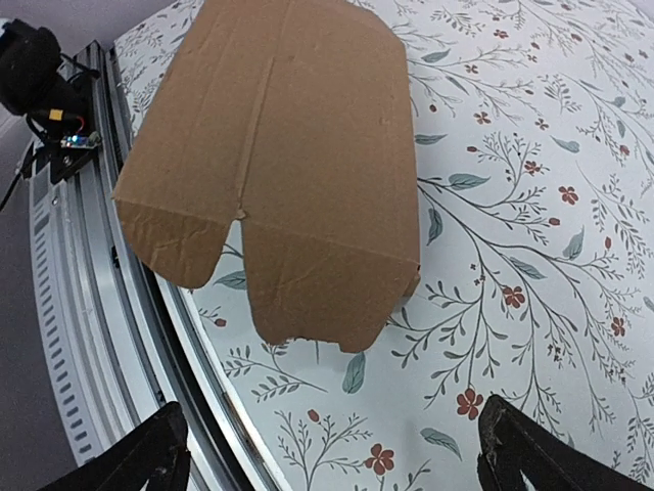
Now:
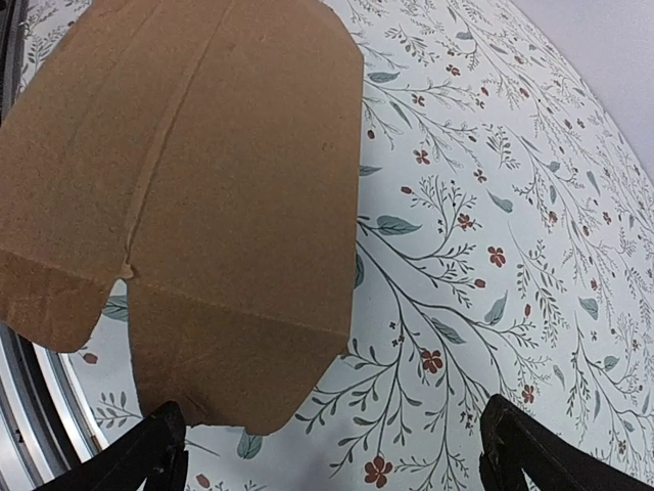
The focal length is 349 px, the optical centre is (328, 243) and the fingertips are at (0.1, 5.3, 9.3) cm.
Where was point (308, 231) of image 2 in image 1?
[375, 183]
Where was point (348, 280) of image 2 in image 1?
[414, 219]
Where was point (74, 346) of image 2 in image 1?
[201, 281]
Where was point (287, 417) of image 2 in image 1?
[374, 336]
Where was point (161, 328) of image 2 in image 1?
[268, 256]
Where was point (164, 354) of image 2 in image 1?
[270, 277]
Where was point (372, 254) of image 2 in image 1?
[447, 207]
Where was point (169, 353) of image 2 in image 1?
[274, 276]
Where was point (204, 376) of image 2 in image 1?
[302, 295]
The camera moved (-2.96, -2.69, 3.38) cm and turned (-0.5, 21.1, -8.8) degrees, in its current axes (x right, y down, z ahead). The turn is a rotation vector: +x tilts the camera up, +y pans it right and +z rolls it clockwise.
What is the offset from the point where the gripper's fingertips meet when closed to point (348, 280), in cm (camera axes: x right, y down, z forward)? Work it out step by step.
Match in image 1: (414, 219)
Lens distortion: small
Corrected for the turn = (414, 219) rotated by (0.5, -21.1, 8.8) degrees = (287, 220)
Shift in x = 287 - 348 = -61 px
Pixels from centre = 287 - 328 = -41 px
Depth = (focal length * move right - pixels from centre * move ahead) / shift = (349 * (-2.96) - (-41) * 3.38) / (-61) = (-1033.04 - (-138.58)) / (-61) = -894.46 / (-61) = 14.7 cm
Right of the camera = (x - centre x) * depth / focal length = (348 - 328) * 14.7 / 349 = 0.8 cm
Down from the camera = (y - centre y) * depth / focal length = (280 - 243) * 14.7 / 349 = 1.6 cm
Offset = (right, down, depth) - fingertips = (0.8, 1.6, 14.7) - (0.1, 5.3, 9.3) = (0.7, -3.7, 5.4) cm
Would the fingertips close on that exact spot? no
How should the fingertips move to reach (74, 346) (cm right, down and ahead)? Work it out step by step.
Match in image 1: (201, 281)
Lens distortion: too large to triangulate
Depth ~ 7.7 cm
Right of the camera ~ -7.2 cm
Down from the camera ~ 2.9 cm
Offset = (right, down, depth) - fingertips = (-7.2, 2.9, 7.7) - (0.1, 5.3, 9.3) = (-7.3, -2.4, -1.6) cm
Would the fingertips close on that exact spot? no
